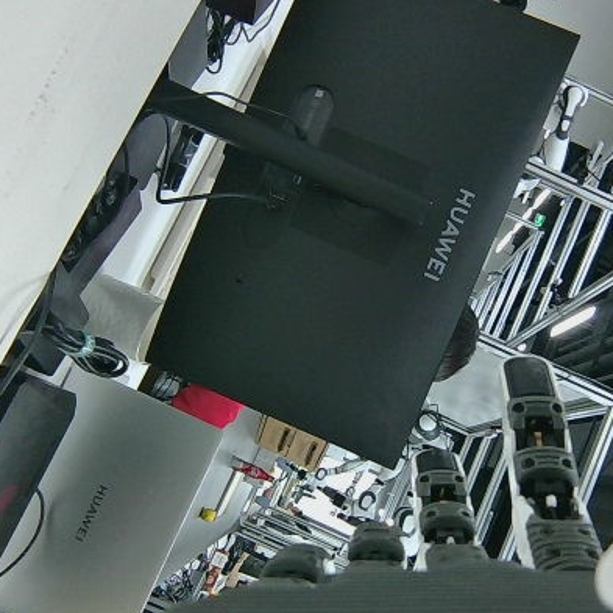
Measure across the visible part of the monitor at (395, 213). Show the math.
True size ≈ 28.9 cm
Opposite edges: (235, 143), (485, 252)
Size in the image = √((485 − 235)² + (252 − 143)²) = 273 px
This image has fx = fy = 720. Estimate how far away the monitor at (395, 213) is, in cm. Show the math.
Depth = focal length × true size / size in the image = 720 × 28.9 / 273 = 76.2 cm
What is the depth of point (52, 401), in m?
0.77
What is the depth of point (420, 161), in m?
0.80
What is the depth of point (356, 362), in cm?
80.3
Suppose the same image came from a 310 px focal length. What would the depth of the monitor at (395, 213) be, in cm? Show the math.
Depth = focal length × true size / size in the image = 310 × 28.9 / 273 = 32.8 cm
